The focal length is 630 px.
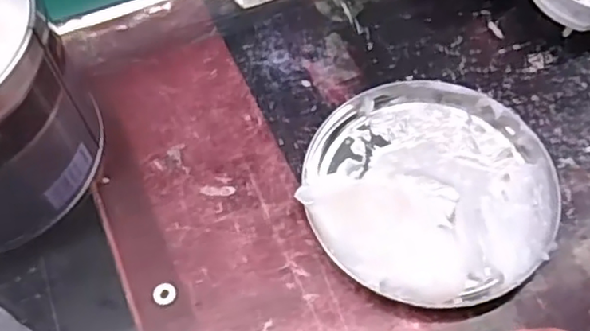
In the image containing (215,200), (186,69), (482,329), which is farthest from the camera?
(186,69)

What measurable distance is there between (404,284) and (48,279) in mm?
176

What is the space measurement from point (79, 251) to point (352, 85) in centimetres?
17.8

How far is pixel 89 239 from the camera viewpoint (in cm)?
32.7

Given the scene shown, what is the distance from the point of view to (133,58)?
1.266 ft

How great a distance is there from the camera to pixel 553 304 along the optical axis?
0.303m

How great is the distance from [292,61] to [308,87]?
0.069ft

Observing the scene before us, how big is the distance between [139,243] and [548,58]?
262mm

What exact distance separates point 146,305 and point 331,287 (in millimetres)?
91

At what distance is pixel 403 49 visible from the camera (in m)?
0.384

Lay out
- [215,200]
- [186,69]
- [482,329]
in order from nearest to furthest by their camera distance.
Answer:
[482,329], [215,200], [186,69]

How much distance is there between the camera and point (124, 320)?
30.4 centimetres

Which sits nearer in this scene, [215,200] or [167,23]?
[215,200]

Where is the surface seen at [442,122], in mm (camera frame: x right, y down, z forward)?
(84, -25, 359)

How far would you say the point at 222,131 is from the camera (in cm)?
35.8

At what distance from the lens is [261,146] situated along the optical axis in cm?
35.3

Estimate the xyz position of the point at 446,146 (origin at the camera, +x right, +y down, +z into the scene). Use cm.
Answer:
(8.4, -1.1, 35.0)

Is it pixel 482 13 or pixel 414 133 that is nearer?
pixel 414 133

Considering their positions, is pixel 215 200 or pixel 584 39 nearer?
pixel 215 200

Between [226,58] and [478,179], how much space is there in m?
0.165

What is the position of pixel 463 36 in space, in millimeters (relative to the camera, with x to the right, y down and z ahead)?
(104, -80, 390)

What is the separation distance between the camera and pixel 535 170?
33.5cm

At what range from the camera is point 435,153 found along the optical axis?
347 mm
